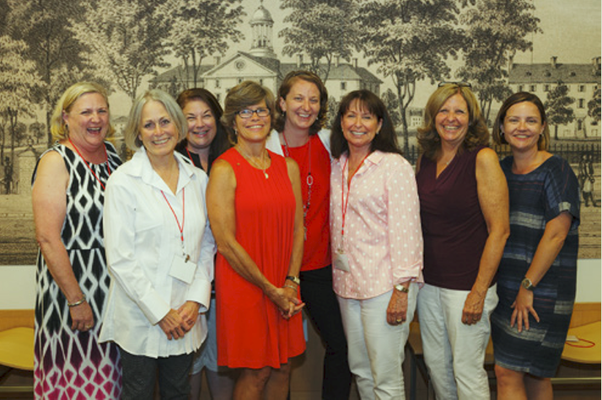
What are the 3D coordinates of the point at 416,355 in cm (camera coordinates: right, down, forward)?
(78, 105, 330)

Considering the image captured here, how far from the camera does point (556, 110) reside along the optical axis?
12.4ft

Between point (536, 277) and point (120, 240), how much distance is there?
6.74ft

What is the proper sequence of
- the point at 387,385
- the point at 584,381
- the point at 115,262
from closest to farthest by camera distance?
the point at 115,262 < the point at 387,385 < the point at 584,381

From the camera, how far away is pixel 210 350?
2.93 meters

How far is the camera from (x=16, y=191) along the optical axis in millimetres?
3615

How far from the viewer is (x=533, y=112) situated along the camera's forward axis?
2602 mm

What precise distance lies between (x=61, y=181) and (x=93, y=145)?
0.25m

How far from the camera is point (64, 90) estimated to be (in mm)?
3562

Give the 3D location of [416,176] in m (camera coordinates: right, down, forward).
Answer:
(0.67, -0.14, 2.85)

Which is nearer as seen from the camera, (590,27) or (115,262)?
(115,262)

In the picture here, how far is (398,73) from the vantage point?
3.65 metres

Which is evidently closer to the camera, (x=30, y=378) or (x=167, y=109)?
(x=167, y=109)

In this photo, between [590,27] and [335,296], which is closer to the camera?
[335,296]

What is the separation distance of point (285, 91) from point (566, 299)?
190 centimetres

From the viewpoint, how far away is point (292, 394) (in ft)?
12.4

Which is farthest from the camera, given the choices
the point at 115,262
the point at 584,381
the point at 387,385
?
the point at 584,381

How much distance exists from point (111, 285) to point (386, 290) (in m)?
1.34

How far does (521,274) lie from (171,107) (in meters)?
2.00

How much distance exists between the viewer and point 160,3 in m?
3.52

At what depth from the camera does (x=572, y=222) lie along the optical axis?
259cm

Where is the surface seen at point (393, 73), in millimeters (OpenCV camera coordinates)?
(685, -938, 3646)

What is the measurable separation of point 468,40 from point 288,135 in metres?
1.71
